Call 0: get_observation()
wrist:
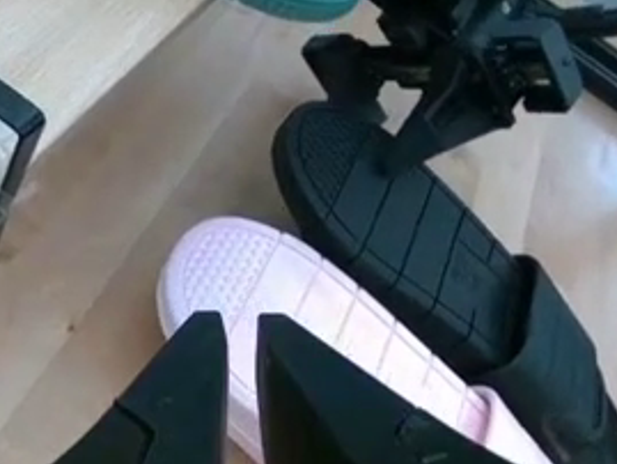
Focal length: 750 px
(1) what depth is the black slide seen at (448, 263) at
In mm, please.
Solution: 430 mm
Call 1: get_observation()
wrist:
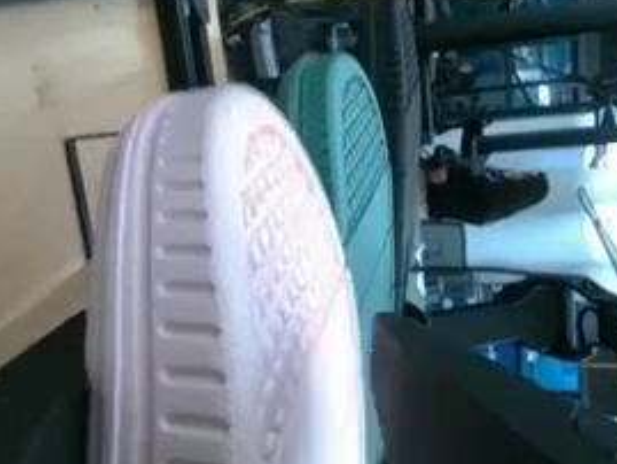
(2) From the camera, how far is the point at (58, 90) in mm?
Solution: 438 mm
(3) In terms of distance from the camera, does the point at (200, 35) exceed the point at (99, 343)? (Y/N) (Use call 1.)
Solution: Y
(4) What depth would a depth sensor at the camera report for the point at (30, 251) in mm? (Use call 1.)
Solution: 400 mm
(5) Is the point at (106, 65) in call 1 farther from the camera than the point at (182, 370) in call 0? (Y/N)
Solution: Y
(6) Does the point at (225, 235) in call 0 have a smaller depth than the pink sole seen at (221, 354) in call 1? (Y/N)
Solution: N
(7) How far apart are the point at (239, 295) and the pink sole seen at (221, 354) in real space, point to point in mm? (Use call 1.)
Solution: 8 mm
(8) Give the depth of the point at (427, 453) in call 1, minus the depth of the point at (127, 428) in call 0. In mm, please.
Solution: 23 mm
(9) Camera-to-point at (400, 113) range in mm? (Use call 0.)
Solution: 532 mm
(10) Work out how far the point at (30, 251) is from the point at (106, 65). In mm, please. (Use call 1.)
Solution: 166 mm
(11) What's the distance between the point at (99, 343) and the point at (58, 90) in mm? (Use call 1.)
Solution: 390 mm
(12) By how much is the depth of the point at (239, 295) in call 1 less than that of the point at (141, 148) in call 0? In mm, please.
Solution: 356 mm
